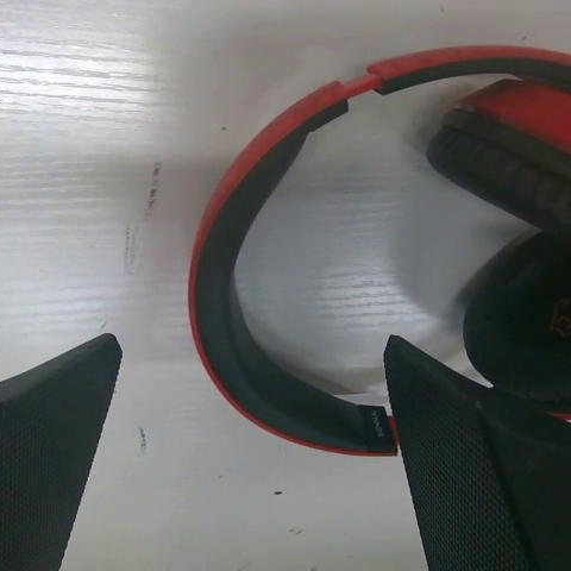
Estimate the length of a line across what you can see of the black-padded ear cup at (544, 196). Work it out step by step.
Physical size ≈ 1.6 cm
Edges: (531, 223), (557, 174)
Size in the image = √((557 − 531)² + (223 − 174)²) = 55 px
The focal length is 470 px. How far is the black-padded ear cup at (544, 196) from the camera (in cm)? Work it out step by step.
Depth = focal length × physical size ÷ size in the image = 470 × 1.6 ÷ 55 = 13.7 cm
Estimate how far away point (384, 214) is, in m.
0.21
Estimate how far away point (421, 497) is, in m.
0.11
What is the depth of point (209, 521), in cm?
27.6
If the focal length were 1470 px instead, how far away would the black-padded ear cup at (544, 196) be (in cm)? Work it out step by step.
Depth = focal length × physical size ÷ size in the image = 1470 × 1.6 ÷ 55 = 42.8 cm
